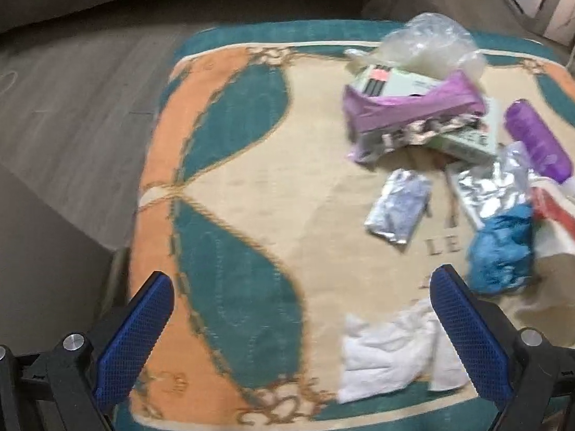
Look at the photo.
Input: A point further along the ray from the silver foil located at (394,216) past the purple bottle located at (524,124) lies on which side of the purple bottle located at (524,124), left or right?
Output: right
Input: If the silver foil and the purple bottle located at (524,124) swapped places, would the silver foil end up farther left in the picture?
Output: no
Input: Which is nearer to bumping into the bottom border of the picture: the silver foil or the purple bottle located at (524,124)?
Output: the silver foil
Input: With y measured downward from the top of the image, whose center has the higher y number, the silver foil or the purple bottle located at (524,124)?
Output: the silver foil
